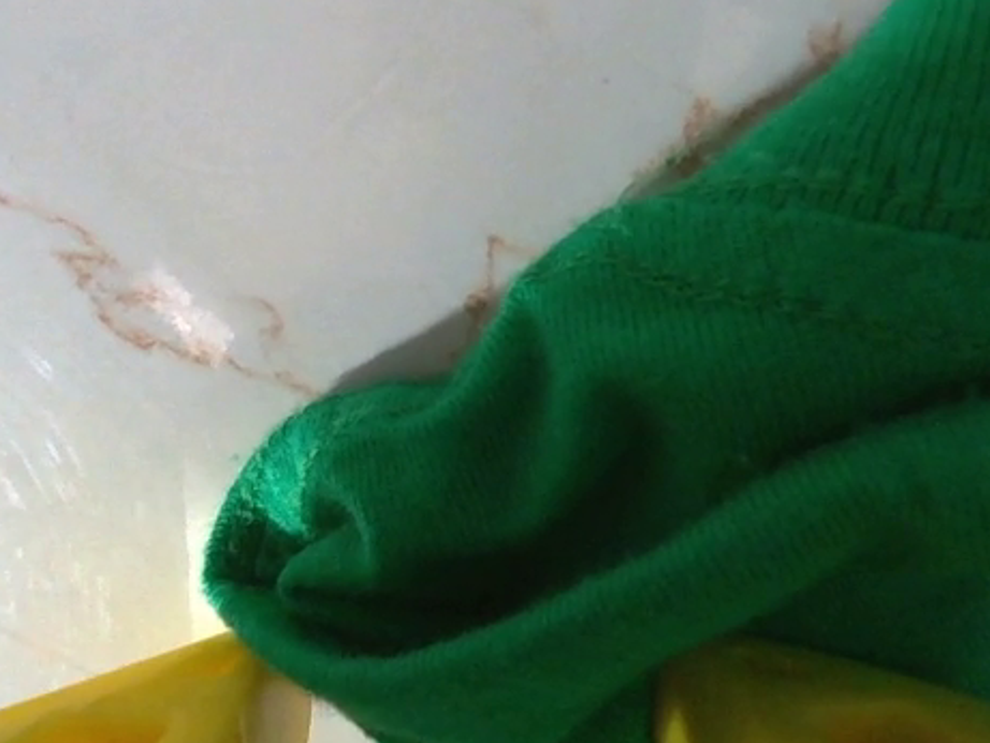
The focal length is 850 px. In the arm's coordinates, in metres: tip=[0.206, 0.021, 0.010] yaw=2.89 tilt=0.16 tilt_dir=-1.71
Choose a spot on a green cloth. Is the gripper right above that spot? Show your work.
Green cloth: at (825, 398)
Going straight down, the gripper lands at: (490, 663)
Gap right in the picture ≈ 0.026 m
Gap up in the picture ≈ 0.038 m
Picture right, in the arm's axes = (cos(yaw), sin(yaw)) = (cos(2.89), sin(2.89)) = (-0.969, 0.249)
Picture up, in the arm's axes = (-sin(yaw), cos(yaw)) = (-0.249, -0.969)
Move = gap right × picture right + gap up × picture up = 0.026 × (-0.969, 0.249) + 0.038 × (-0.249, -0.969) = (-0.035, -0.030) m
Goal = tip + move = (0.206, 0.021) + (-0.035, -0.030) = (0.171, -0.009) m
Distance to move = √((-0.035)² + (-0.030)²) = 0.046 m
Lined up (within 0.02 m)? 0.046 ≥ 0.02, so no
